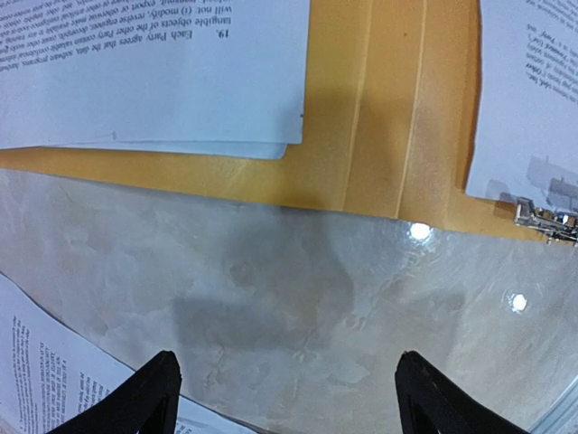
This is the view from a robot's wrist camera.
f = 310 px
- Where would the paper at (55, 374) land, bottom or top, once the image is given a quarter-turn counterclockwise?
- bottom
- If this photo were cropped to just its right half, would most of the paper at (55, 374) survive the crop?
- no
